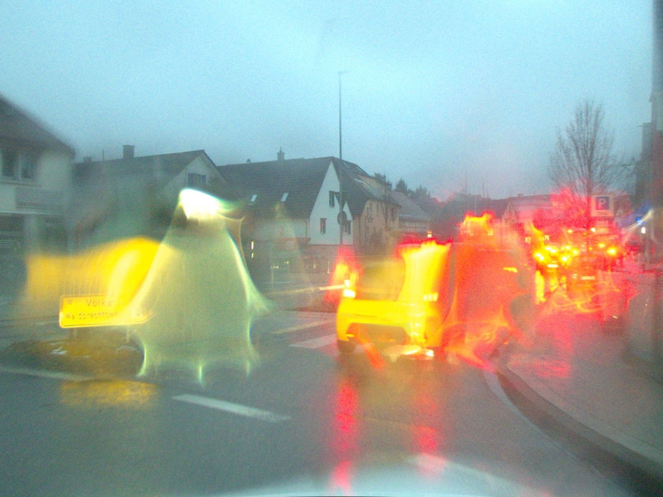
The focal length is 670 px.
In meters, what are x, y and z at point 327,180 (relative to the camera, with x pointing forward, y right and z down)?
(60.57, -0.38, -5.89)

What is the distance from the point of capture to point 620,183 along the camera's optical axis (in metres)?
24.7

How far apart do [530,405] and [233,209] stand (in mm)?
39477

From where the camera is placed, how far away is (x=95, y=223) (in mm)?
45372

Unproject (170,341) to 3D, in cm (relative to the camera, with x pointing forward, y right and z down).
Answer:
(1019, -244, 135)

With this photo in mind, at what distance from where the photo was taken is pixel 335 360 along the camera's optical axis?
9.82 metres

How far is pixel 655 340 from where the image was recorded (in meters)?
8.09

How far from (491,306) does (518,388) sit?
13.8 metres

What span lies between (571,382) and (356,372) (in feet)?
9.68

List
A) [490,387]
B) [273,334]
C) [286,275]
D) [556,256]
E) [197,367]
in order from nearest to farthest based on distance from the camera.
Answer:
1. [490,387]
2. [197,367]
3. [273,334]
4. [286,275]
5. [556,256]

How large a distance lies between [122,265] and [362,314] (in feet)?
48.4

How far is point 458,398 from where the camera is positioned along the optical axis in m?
7.48

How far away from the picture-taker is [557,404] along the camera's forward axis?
6522 mm

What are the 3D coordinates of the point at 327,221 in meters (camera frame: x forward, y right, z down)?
(60.36, -0.39, -2.31)

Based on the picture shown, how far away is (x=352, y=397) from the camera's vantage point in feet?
31.3

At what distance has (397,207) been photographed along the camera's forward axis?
46.7m

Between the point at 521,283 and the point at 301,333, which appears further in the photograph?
the point at 521,283

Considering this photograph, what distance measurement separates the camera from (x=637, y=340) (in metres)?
8.81

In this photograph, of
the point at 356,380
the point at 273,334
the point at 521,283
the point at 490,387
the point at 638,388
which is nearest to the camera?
the point at 638,388

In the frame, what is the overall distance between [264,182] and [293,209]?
18.3ft

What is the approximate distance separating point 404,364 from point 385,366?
267 mm

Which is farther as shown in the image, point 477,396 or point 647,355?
point 647,355
